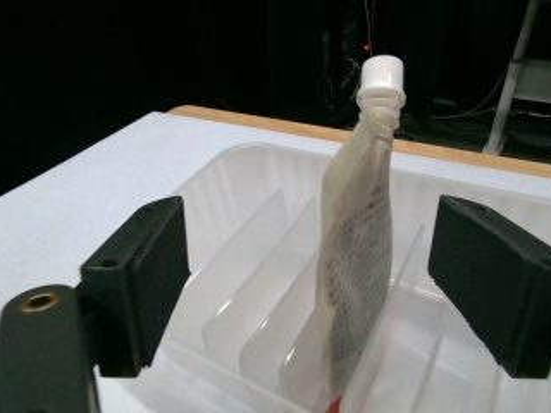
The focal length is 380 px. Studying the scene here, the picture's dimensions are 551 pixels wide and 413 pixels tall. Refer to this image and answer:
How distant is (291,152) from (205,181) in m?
0.06

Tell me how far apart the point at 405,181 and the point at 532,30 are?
1.42 metres

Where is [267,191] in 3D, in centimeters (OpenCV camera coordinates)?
(-0.6, -1.1, 28.3)

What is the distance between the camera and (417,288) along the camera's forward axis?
10.57 inches

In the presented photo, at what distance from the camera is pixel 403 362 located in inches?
8.99

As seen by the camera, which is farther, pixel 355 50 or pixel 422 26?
pixel 355 50

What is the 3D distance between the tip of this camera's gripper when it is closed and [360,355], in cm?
8.6

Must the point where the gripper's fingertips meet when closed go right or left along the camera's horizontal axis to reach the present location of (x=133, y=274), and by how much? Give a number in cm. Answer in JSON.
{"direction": "left", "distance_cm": 3.5}

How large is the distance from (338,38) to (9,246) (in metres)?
1.75

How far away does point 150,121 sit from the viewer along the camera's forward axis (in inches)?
22.15

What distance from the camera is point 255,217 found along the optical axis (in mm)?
255

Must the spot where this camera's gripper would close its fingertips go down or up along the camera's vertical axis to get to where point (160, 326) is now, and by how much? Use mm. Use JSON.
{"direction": "down", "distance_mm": 19}

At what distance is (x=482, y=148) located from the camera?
5.043 feet

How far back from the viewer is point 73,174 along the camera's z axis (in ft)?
1.52

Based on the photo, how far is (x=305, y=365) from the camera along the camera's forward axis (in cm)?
17.8

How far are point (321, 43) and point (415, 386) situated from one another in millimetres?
1504

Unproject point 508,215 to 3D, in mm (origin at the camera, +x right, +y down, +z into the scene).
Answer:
(128, 5, 203)

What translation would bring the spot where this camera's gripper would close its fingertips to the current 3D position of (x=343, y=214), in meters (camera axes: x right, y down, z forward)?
(0.014, -0.004, 0.014)

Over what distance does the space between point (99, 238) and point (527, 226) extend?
0.34 metres

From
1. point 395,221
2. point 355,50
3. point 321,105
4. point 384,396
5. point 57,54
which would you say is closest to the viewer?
point 384,396

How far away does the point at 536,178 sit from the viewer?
354 mm

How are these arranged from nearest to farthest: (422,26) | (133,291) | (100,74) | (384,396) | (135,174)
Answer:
(133,291) → (384,396) → (135,174) → (100,74) → (422,26)

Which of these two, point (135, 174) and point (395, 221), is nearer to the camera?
point (395, 221)

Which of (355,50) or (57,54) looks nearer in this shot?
(57,54)

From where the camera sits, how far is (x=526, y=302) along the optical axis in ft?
0.23

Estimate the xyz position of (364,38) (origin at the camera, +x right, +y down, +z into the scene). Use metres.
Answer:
(0.442, -0.836, 1.854)

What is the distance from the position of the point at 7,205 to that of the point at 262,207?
0.33 meters
